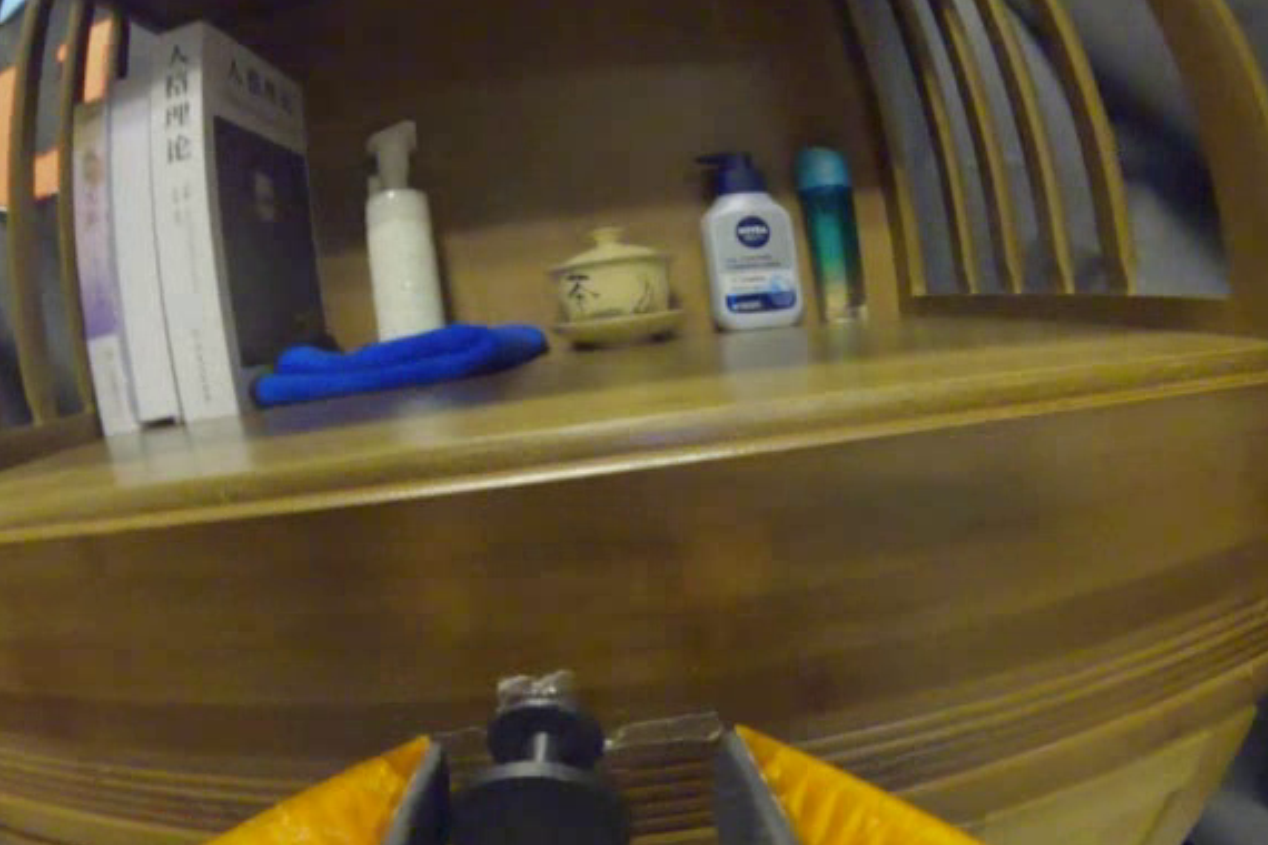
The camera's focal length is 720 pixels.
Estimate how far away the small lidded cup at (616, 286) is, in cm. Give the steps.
True size ≈ 8.0 cm
Edges: (555, 295), (670, 280)
Apparent size = √((670 − 555)² + (295 − 280)²) = 116 px
Distance = focal length × true size / apparent size = 720 × 8.0 / 116 = 49.7 cm
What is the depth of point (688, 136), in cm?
52.1
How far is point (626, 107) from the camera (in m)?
0.51
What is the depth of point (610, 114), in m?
0.52
